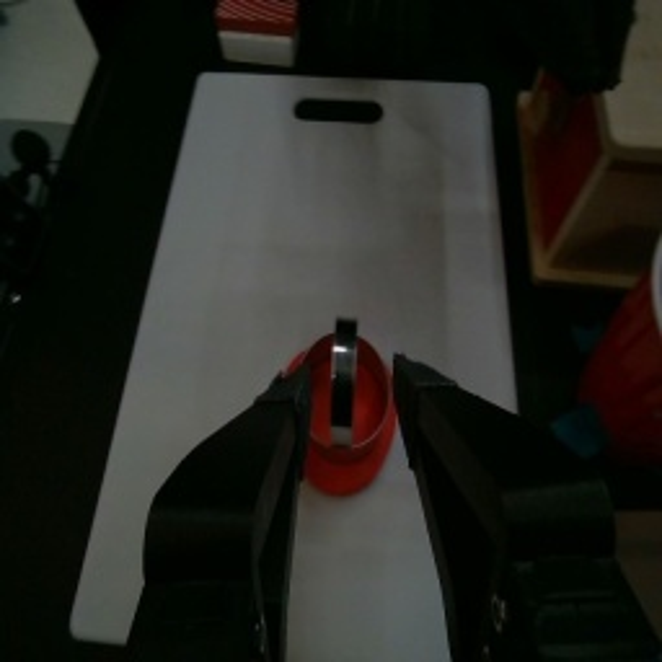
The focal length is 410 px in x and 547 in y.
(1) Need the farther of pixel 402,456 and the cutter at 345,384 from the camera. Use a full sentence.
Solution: Comparing pixel 402,456 with the cutter at 345,384, the object at greater depth is pixel 402,456.
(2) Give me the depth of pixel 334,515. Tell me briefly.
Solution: Pixel 334,515 has a depth from the camera of 25.1 centimetres.
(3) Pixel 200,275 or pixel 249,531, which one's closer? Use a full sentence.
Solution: Of pixel 249,531 and pixel 200,275, nearest the camera position is pixel 249,531.
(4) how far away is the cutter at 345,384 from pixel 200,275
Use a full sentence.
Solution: A string stretched from pixel 200,275 to the cutter at 345,384 would measure 16.7 centimetres.
